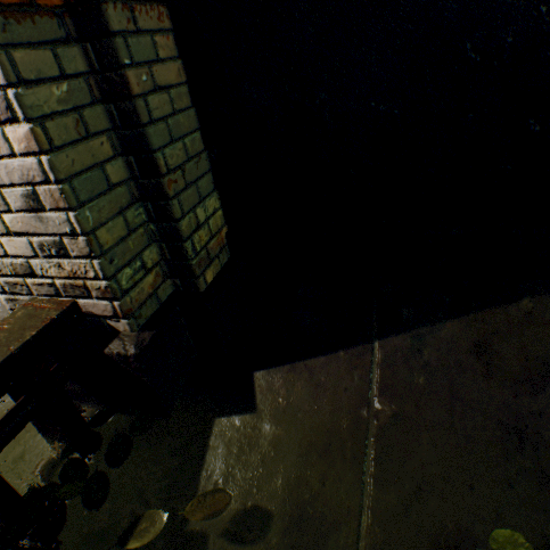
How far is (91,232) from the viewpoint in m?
1.29

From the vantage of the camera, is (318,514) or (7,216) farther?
(7,216)

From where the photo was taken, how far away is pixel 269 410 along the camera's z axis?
1.53 metres

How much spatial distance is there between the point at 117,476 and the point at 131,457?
75 millimetres

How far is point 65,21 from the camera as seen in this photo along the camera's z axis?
1.15 metres

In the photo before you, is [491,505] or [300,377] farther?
[300,377]

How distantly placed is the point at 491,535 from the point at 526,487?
0.24 meters

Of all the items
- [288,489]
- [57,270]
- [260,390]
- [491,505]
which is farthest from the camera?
[260,390]

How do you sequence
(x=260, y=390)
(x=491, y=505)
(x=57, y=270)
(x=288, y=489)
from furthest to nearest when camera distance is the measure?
(x=260, y=390) > (x=57, y=270) > (x=288, y=489) > (x=491, y=505)

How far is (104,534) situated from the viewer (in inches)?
53.0

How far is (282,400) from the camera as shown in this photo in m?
1.53

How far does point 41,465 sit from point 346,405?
4.02ft

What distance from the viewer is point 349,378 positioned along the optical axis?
1.50 metres

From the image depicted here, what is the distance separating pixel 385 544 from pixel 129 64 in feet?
5.64

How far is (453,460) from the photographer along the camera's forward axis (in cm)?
124

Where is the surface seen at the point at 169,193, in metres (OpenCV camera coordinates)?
(-0.41, -0.32, 1.42)

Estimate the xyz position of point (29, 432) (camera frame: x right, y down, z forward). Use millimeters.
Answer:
(-1101, 697, 1751)

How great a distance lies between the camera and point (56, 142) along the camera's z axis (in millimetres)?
1147

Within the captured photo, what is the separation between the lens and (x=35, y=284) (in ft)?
5.01

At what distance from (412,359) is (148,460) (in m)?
1.12

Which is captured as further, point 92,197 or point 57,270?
point 57,270

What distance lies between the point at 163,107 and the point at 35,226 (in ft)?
2.04

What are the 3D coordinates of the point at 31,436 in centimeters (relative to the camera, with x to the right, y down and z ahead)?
(-108, 71, 173)
